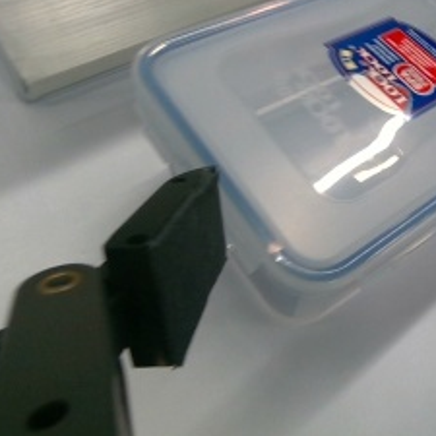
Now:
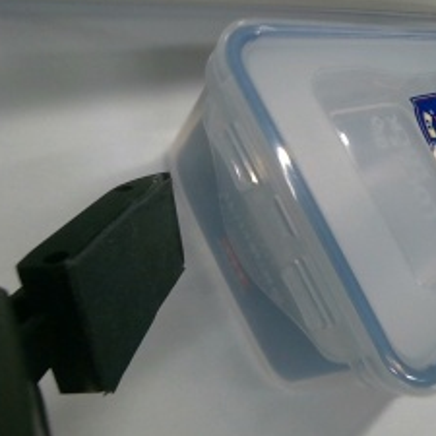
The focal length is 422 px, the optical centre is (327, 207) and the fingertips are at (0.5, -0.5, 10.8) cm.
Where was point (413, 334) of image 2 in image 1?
[319, 239]
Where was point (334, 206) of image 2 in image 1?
[232, 153]
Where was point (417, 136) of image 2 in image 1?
[330, 74]
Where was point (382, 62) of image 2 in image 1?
[296, 24]
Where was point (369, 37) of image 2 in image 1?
[283, 8]
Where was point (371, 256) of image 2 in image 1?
[268, 183]
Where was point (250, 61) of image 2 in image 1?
[161, 70]
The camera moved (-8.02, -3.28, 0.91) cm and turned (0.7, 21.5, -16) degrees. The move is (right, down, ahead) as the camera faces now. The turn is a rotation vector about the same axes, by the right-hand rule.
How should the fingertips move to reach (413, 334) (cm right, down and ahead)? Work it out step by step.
In image 1: (319, 239)
Lens distortion: small
Corrected for the turn = (319, 239) rotated by (-0.7, -21.5, 16) degrees = (143, 220)
Parallax in x = 143 - 413 = -270 px
Pixels from centre = 143 - 327 = -184 px
Depth = (focal length · move right - pixels from centre · move ahead) / parallax = (422 · (-8.02) - (-184) · 0.91) / (-270) = (-3384.44 - (-167.44)) / (-270) = -3217 / (-270) = 11.9 cm
Right of the camera = (x - centre x) · depth / focal length = (413 - 327) · 11.9 / 422 = 2.4 cm
Down from the camera = (y - centre y) · depth / focal length = (334 - 207) · 11.9 / 422 = 3.6 cm
From the fingertips = (right, down, depth) - fingertips = (2.4, 3.6, 11.9) - (0.5, -0.5, 10.8) = (1.9, 4.1, 1.1) cm
Between the fingers? no
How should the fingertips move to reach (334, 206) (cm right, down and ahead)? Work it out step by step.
In image 1: (232, 153)
Lens distortion: small
Corrected for the turn = (232, 153) rotated by (-0.7, -21.5, 16) degrees = (66, 97)
Parallax in x = 66 - 334 = -268 px
Pixels from centre = 66 - 327 = -261 px
Depth = (focal length · move right - pixels from centre · move ahead) / parallax = (422 · (-8.02) - (-261) · 0.91) / (-268) = (-3384.44 - (-237.51)) / (-268) = -3146.93 / (-268) = 11.7 cm
Right of the camera = (x - centre x) · depth / focal length = (334 - 327) · 11.7 / 422 = 0.2 cm
Down from the camera = (y - centre y) · depth / focal length = (206 - 207) · 11.7 / 422 = 0.0 cm
From the fingertips = (right, down, depth) - fingertips = (0.2, 0.0, 11.7) - (0.5, -0.5, 10.8) = (-0.3, 0.5, 0.9) cm
Between the fingers? maybe
